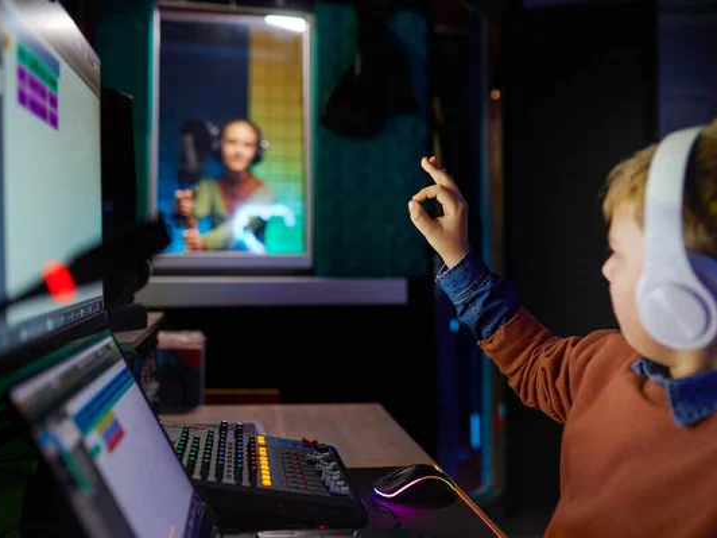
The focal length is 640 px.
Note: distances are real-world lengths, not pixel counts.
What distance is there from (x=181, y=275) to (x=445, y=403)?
3.85 feet

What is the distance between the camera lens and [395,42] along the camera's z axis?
2547mm

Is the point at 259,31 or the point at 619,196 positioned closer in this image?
the point at 619,196

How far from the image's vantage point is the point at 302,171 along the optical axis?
2.61 metres

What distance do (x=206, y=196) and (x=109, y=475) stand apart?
2.10 metres

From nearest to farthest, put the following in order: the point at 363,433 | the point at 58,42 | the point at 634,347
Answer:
the point at 634,347, the point at 58,42, the point at 363,433

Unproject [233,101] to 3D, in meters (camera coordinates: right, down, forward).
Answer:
(-0.50, -0.67, 2.55)

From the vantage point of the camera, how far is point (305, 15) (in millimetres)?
2590

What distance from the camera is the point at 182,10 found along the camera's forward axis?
2.52m

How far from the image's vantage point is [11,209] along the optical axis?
63 centimetres

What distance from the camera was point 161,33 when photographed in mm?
2469

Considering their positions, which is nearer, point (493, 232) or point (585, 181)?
point (585, 181)

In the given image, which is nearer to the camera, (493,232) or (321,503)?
(321,503)

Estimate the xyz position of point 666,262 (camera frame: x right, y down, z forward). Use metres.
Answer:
(0.28, -0.01, 0.58)

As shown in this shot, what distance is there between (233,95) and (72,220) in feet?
6.00

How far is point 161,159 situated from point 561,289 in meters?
1.82

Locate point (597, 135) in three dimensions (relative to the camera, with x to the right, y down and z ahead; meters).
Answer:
(0.66, -0.37, 1.77)

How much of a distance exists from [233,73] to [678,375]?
7.51ft

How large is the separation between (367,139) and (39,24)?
192cm

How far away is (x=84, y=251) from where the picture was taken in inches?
35.9

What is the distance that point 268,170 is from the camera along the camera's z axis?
8.47 ft

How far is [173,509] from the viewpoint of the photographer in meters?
0.64

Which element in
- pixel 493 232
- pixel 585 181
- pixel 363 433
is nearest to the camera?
pixel 363 433
